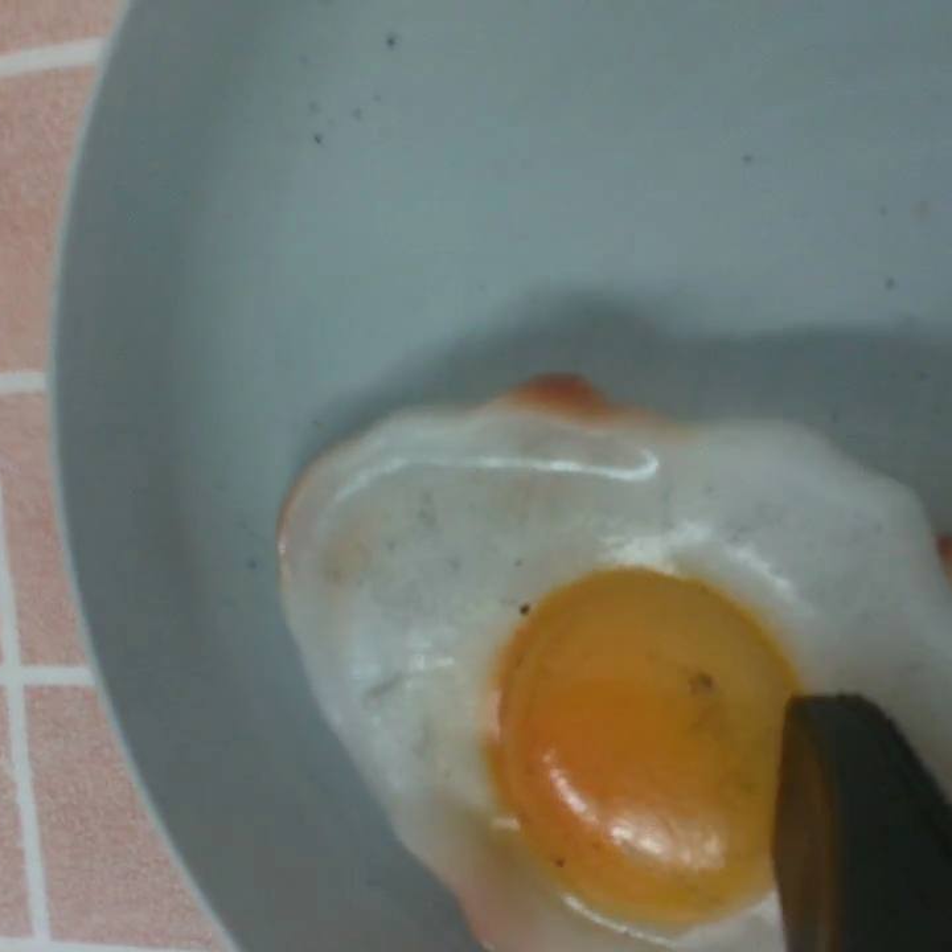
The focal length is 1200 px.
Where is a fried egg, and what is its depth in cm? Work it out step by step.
Position in the image: (587, 573)
Edges: (343, 743), (951, 591)
Size in pixels = sqrt((951 - 343)**2 + (743 - 591)**2) = 627 px
Actual size ~ 7.1 cm
Depth = focal length * actual size / size in pixels = 1200 * 7.1 / 627 = 13.6 cm
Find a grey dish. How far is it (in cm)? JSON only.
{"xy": [899, 222], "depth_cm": 13.0}
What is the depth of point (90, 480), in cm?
14.1
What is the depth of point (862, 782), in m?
0.095
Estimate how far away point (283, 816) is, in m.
0.147
